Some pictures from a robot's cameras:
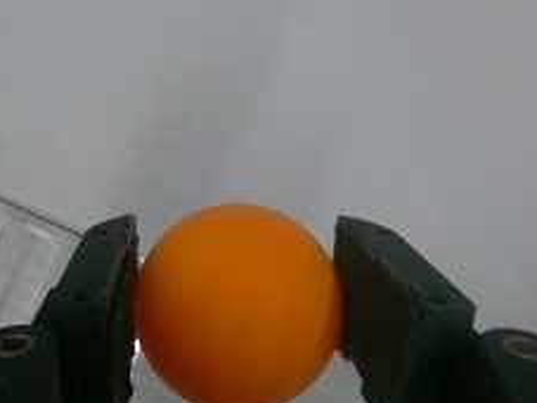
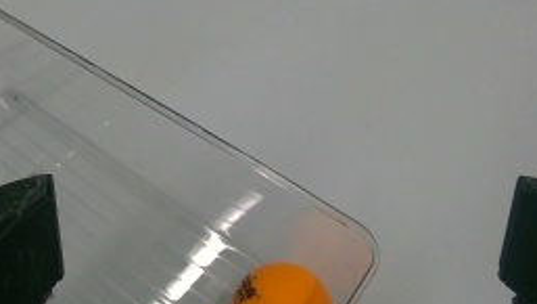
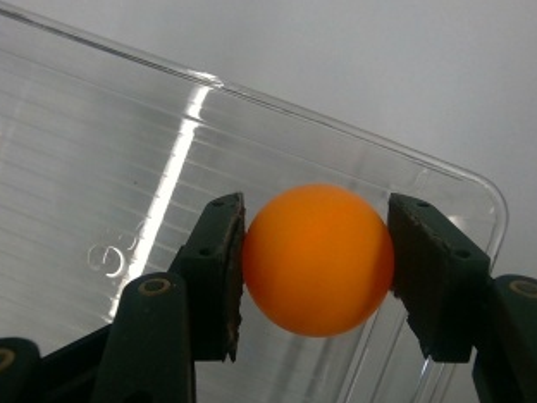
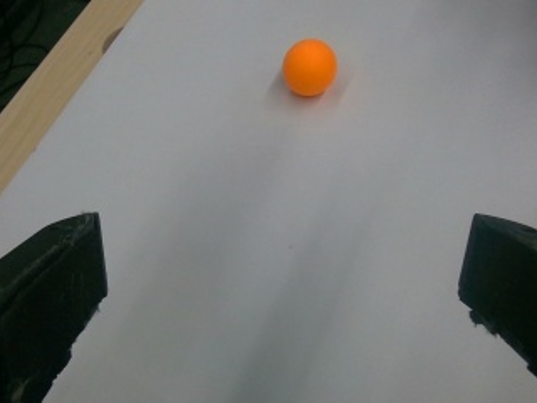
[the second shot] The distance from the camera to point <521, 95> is 11.4 inches.
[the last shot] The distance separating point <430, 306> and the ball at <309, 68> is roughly 7.0 inches.
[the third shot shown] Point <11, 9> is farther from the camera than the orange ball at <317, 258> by 4.7 inches.
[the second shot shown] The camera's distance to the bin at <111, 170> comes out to 10.1 inches.
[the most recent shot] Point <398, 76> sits 11.5 inches from the camera.
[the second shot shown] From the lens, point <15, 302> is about 2.7 inches away.
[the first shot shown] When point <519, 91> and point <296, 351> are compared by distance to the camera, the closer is point <296, 351>.
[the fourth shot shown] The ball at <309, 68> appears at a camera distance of 10.4 inches.
